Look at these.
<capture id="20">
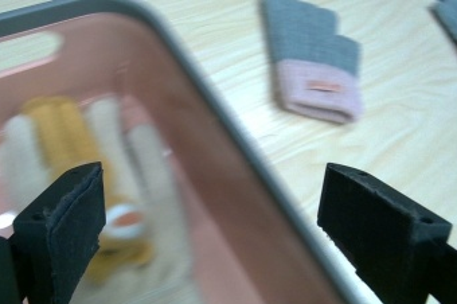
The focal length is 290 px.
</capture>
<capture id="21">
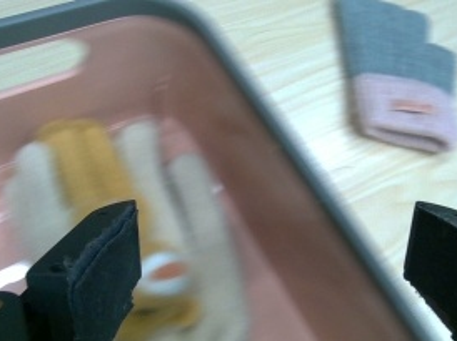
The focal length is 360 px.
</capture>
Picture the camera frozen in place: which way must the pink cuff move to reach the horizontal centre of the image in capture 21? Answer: left
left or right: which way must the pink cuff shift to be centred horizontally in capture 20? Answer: left
